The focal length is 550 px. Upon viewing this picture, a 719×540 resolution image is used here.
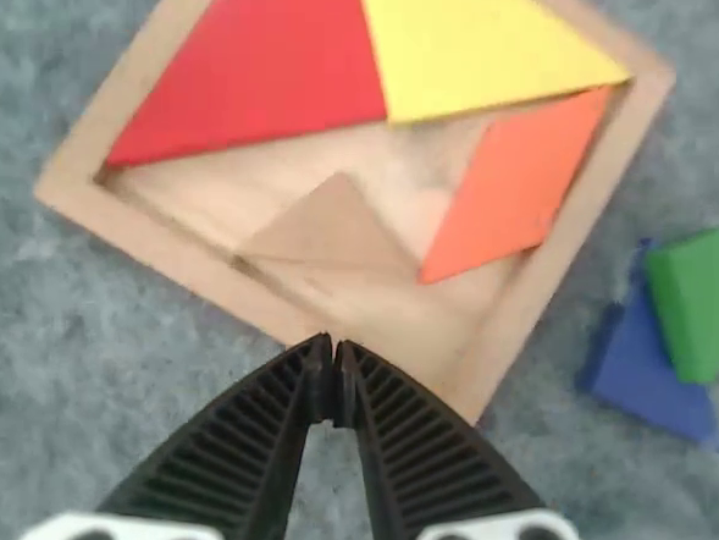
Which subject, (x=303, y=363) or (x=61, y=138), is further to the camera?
(x=61, y=138)

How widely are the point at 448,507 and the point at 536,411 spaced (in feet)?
0.290

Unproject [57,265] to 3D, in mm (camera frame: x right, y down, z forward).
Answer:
(-76, -1, 141)

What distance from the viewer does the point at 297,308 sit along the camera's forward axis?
14.5cm

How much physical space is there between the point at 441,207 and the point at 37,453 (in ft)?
0.402

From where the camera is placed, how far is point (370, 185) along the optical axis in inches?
5.90

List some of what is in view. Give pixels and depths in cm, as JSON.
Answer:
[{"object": "plain wooden triangle", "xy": [327, 231], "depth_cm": 14.8}, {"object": "red triangle", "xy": [267, 70], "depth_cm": 14.0}, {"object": "square wooden tray", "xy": [182, 243], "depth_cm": 13.9}]

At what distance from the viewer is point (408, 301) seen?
0.151 meters

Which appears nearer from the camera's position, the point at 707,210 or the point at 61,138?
the point at 61,138

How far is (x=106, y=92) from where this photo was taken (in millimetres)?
136

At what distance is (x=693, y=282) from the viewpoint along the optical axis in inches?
6.03

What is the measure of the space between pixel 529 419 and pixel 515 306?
0.034 metres

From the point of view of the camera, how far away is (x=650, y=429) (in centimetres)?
16.7

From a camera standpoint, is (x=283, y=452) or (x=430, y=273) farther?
(x=430, y=273)

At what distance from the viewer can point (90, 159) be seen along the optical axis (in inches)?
5.32

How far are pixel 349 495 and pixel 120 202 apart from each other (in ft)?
0.321

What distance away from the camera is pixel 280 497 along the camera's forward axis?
9.5 centimetres

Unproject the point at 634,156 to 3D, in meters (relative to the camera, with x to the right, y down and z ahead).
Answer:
(0.081, -0.033, 0.164)
